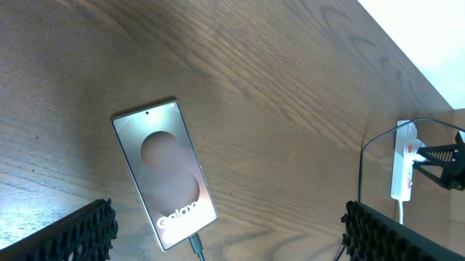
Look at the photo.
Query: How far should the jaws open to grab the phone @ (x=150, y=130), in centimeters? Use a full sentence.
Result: To fit around the phone @ (x=150, y=130), the fingers should spread 7.8cm.
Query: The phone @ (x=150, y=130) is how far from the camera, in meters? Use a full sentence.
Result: The phone @ (x=150, y=130) sits 0.269m from the camera.
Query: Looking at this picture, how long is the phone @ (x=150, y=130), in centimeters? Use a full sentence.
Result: In real life, the phone @ (x=150, y=130) is about 16.0cm long.
